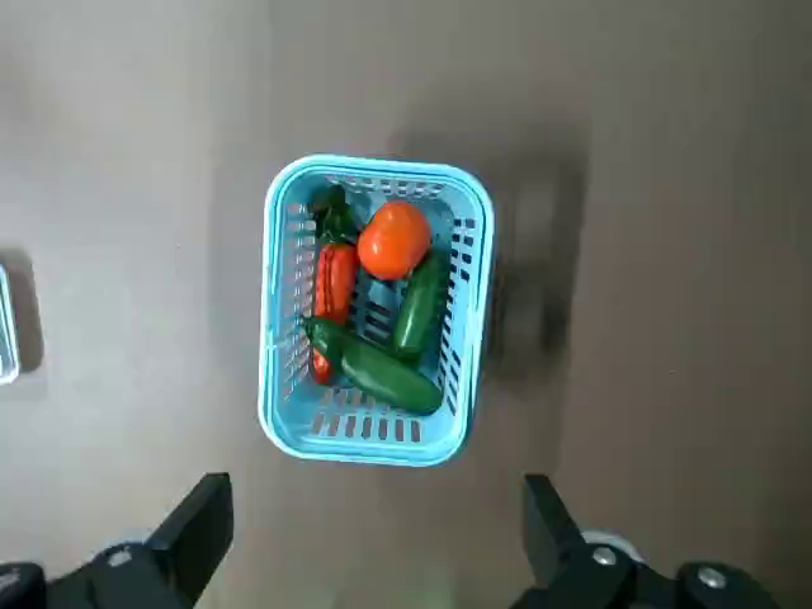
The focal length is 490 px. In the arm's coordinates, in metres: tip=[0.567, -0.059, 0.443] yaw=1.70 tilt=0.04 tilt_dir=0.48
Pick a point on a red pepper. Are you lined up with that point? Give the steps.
Red pepper: pixel (333, 282)
Where the gripper would land: (396, 296)
Gap right in the image ~ -0.070 m
Gap up in the image ~ 0.021 m
Image right, in the arm's axes = (cos(yaw), sin(yaw)) = (cos(1.70), sin(1.70)) = (-0.129, 0.992)
Image up, in the arm's axes = (-sin(yaw), cos(yaw)) = (-0.992, -0.129)
Move = gap right * image right + gap up * image up = -0.070 * (-0.129, 0.992) + 0.021 * (-0.992, -0.129) = (-0.012, -0.072) m
Goal = tip + move = (0.567, -0.059) + (-0.012, -0.072) = (0.555, -0.131) m
Distance to move = sqrt((-0.012)**2 + (-0.072)**2) = 0.073 m
Lined up (within 0.02 m)? 0.073 >= 0.02, so no
